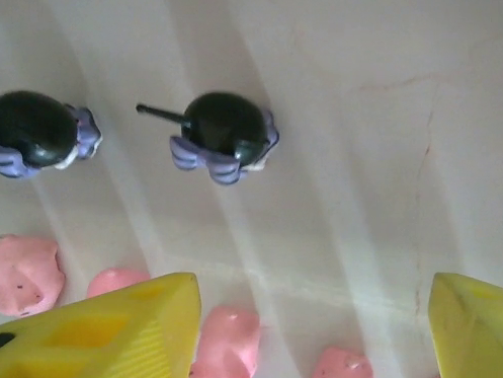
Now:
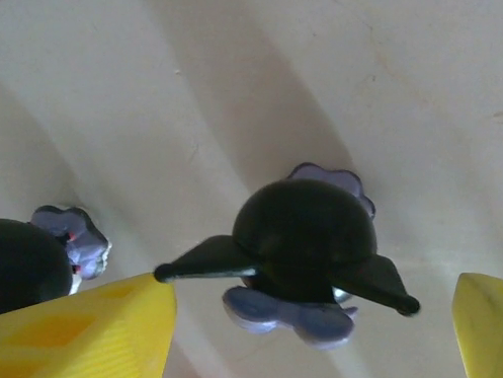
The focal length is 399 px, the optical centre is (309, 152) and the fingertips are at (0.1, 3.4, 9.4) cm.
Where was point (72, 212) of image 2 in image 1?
[82, 110]
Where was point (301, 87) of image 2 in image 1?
[247, 54]
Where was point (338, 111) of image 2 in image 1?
[267, 72]
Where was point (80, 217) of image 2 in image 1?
[86, 113]
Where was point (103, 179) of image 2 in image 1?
[107, 93]
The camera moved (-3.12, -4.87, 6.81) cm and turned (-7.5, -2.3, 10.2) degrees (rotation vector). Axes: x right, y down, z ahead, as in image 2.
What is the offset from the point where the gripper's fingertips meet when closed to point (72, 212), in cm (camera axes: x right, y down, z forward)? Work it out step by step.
Match in image 1: (82, 110)
Lens distortion: small
Corrected for the turn = (82, 110) rotated by (7.5, 2.3, -10.2) degrees = (91, 98)
Parallax in y = 98 - 212 = -114 px
Pixels from centre = 98 - 152 = -54 px
Depth = (focal length * move down - pixels from centre * move ahead) / parallax = (399 * (-4.87) - (-54) * 6.81) / (-114) = (-1943.13 - (-367.74)) / (-114) = -1575.39 / (-114) = 13.8 cm
Right of the camera = (x - centre x) * depth / focal length = (72 - 309) * 13.8 / 399 = -8.2 cm
Down from the camera = (y - centre y) * depth / focal length = (212 - 152) * 13.8 / 399 = 2.1 cm
Offset = (right, down, depth) - fingertips = (-8.2, 2.1, 13.8) - (0.1, 3.4, 9.4) = (-8.3, -1.3, 4.4) cm
Between the fingers? no
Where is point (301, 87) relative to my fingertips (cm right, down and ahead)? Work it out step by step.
Match in image 1: (247, 54)
Lens distortion: small
Corrected for the turn = (247, 54) rotated by (7.5, 2.3, -10.2) degrees = (239, 9)
Parallax in y = 9 - 87 = -78 px
Pixels from centre = 9 - 152 = -143 px
Depth = (focal length * move down - pixels from centre * move ahead) / parallax = (399 * (-4.87) - (-143) * 6.81) / (-78) = (-1943.13 - (-973.83)) / (-78) = -969.3 / (-78) = 12.4 cm
Right of the camera = (x - centre x) * depth / focal length = (301 - 309) * 12.4 / 399 = -0.2 cm
Down from the camera = (y - centre y) * depth / focal length = (87 - 152) * 12.4 / 399 = -2.0 cm
Offset = (right, down, depth) - fingertips = (-0.2, -2.0, 12.4) - (0.1, 3.4, 9.4) = (-0.3, -5.4, 3.0) cm
Between the fingers? no
